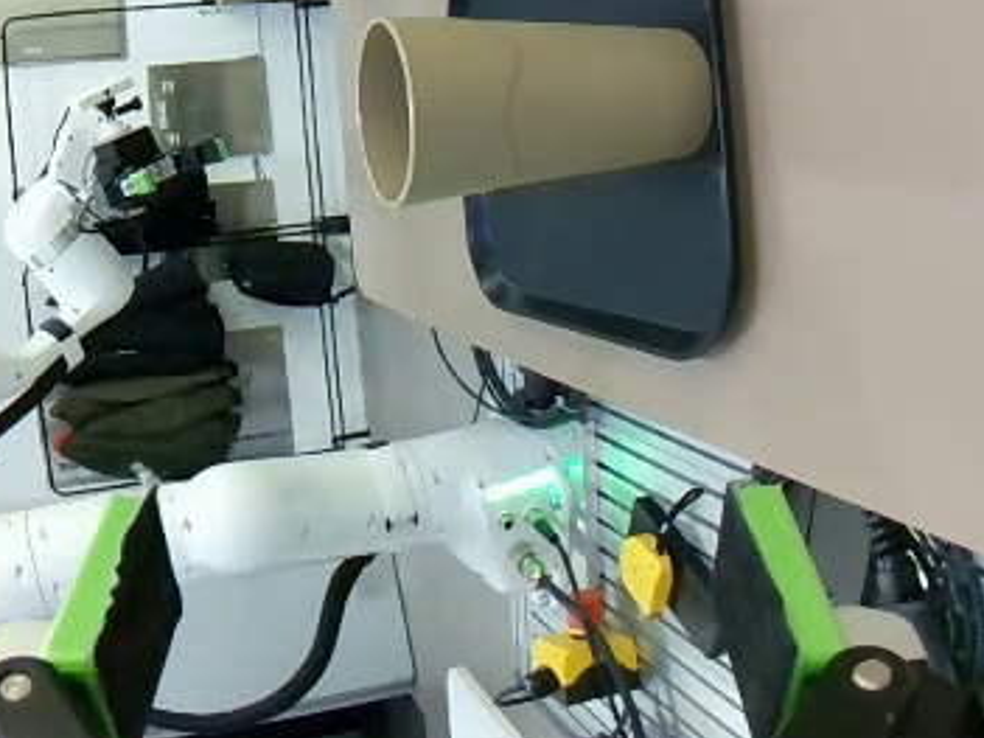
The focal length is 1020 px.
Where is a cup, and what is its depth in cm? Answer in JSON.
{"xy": [472, 105], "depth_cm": 42.8}
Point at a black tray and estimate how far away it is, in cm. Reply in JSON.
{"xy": [626, 259], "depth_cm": 58.3}
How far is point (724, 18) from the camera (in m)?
0.465
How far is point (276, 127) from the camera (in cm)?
427.5
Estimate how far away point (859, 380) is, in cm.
40.1
